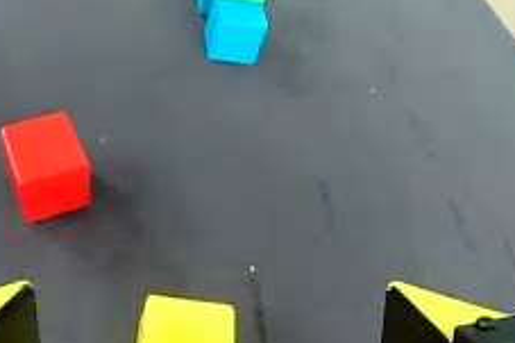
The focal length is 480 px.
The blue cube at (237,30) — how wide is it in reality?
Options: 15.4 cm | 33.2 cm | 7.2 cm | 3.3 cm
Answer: 3.3 cm
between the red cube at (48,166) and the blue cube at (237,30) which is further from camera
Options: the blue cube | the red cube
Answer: the blue cube
